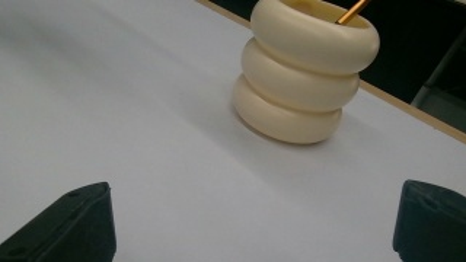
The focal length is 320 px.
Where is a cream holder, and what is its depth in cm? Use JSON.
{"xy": [307, 54], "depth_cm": 22.2}
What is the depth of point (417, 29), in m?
1.440
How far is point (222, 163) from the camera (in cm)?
23.6
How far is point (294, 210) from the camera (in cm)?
21.6
